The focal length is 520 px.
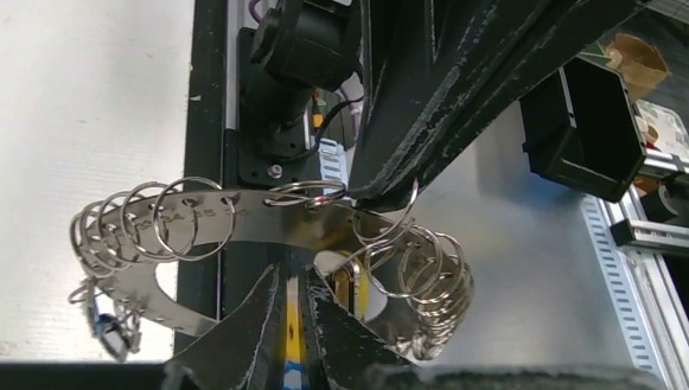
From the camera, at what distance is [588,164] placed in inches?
27.77

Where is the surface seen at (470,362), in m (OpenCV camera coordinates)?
(0.117, 0.157, 0.487)

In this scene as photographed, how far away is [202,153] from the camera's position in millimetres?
465

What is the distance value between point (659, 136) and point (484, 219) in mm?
2442

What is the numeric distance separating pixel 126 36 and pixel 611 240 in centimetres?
61.5

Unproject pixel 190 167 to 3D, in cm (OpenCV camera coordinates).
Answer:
(-13.9, -2.4, 45.3)

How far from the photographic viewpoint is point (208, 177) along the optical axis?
0.456m

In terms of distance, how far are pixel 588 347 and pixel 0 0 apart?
2.224ft

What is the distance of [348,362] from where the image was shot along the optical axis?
0.255 feet

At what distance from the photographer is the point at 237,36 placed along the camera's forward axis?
55.6cm

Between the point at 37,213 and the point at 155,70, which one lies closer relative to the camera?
the point at 37,213

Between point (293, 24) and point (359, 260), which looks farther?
point (293, 24)

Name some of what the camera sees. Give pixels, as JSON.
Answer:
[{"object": "yellow key", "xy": [294, 336]}]

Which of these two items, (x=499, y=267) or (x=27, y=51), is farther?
(x=499, y=267)

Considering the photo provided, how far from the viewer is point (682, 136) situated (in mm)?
2712

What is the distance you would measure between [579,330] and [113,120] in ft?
1.709

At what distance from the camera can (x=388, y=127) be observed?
135 mm

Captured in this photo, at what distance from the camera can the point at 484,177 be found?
0.624m
